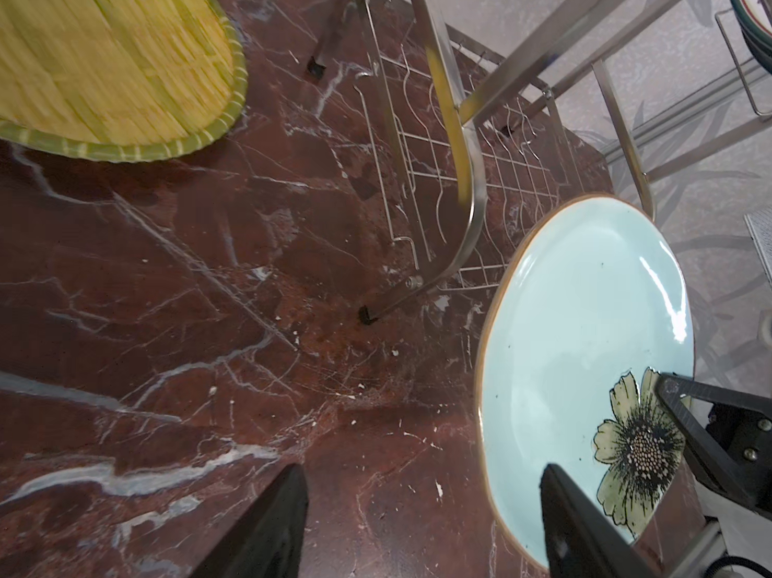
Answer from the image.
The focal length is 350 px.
Operator check: the steel dish rack @ (469,124) left or right of TCP? It's right for the steel dish rack @ (469,124).
Along the line the hand is pointing, how far ahead of the fingertips does the steel dish rack @ (469,124) lie? It's 150 millimetres.
Vertically, in the tool's frame, how far is it from the tool tip's line to the steel dish rack @ (469,124)? Nudge it 75 millimetres up.
